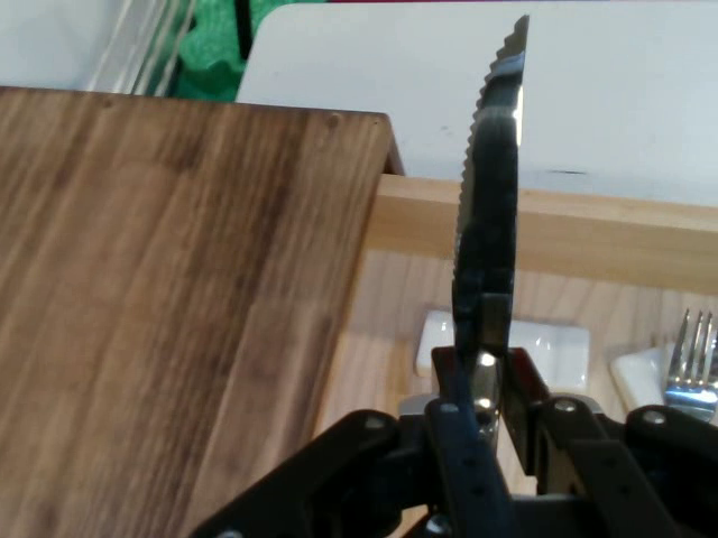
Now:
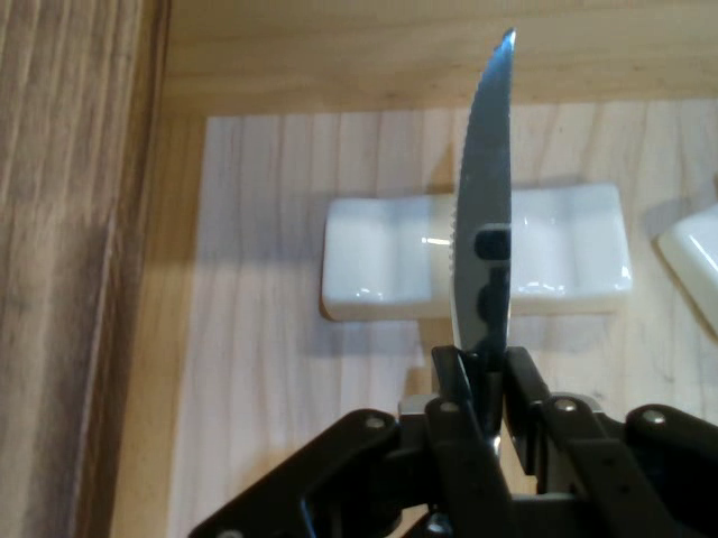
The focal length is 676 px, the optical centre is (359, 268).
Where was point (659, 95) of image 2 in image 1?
[627, 283]
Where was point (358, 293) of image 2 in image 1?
hidden
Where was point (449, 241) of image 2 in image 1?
hidden
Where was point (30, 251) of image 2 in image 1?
[300, 321]
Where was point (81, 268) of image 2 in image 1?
[320, 332]
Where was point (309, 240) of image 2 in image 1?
[413, 329]
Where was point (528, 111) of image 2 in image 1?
[550, 278]
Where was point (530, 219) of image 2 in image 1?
[536, 340]
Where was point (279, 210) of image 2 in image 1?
[399, 309]
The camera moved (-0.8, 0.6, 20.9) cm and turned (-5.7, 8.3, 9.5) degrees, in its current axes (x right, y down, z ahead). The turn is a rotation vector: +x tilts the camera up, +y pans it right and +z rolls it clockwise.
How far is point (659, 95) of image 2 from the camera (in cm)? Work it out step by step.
Same point in image 1: (627, 283)
Lens distortion: small
Without the rotation = (627, 283) rotated by (5.7, -8.3, -9.5) degrees = (514, 182)
Shift in x = 514 − 659 = -145 px
Pixels from centre = 514 − 359 = 155 px
Depth = (focal length × move right − pixels from centre × move ahead) ÷ shift = (676 × (-0.8) − 155 × 20.9) ÷ (-145) = (-540.8 − 3239.5) ÷ (-145) = -3780.3 ÷ (-145) = 26.1 cm
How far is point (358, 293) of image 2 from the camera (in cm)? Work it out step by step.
Same point in image 1: hidden, so can't triangulate
Depth ≈ 24.2 cm
